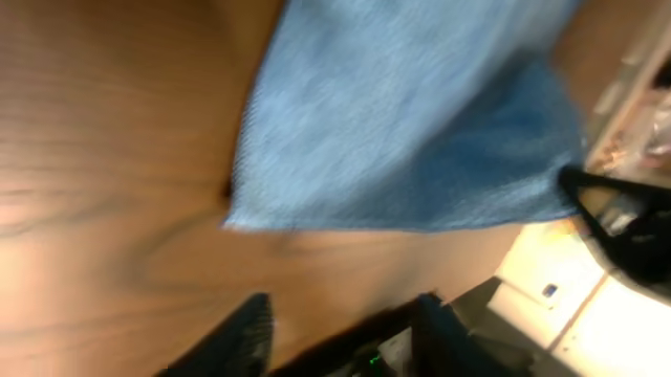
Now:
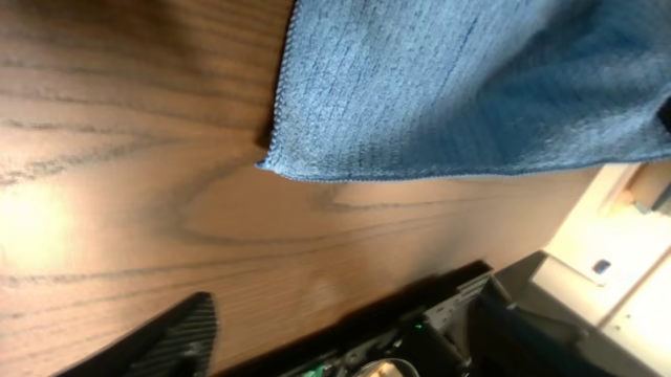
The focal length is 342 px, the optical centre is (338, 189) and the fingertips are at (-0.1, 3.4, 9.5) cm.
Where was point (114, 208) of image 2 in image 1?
[75, 264]
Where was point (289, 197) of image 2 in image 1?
[245, 246]
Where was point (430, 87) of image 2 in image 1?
[373, 146]
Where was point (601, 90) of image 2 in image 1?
[505, 162]
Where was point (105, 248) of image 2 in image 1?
[61, 303]
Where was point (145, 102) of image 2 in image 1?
[110, 168]
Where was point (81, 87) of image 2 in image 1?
[50, 159]
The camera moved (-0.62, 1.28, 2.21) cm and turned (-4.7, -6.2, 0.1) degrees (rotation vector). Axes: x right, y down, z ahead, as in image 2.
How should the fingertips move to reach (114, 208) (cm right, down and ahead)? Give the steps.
In image 1: (75, 264)
Lens distortion: small
With the camera's turn undone = (75, 264) rotated by (4.7, 6.2, -0.1) degrees = (133, 231)
Parallax in y = 231 − 208 = 23 px
Pixels from centre = 231 − 189 = 42 px
Depth = (focal length × move down − pixels from centre × move ahead) ÷ parallax = (342 × 1.28 − 42 × 2.21) ÷ 23 = (437.76 − 92.82) ÷ 23 = 344.94 ÷ 23 = 15.0 cm
Right of the camera = (x − centre x) × depth ÷ focal length = (114 − 338) × 15.0 ÷ 342 = -9.8 cm
Down from the camera = (y − centre y) × depth ÷ focal length = (208 − 189) × 15.0 ÷ 342 = 0.8 cm
From the fingertips = (right, down, depth) − fingertips = (-9.8, 0.8, 15.0) − (-0.1, 3.4, 9.5) = (-9.7, -2.6, 5.5) cm
Would closing now pinch that exact spot? no
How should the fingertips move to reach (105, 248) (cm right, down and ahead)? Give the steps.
In image 1: (61, 303)
Lens distortion: small, but the parallax is too slight for a reliable depth
Depth ≈ 15.0 cm
Right of the camera ≈ -10.4 cm
Down from the camera ≈ 2.6 cm
From the fingertips = (right, down, depth) − fingertips = (-10.4, 2.6, 15.0) − (-0.1, 3.4, 9.5) = (-10.3, -0.8, 5.5) cm
Would closing now pinch that exact spot? no
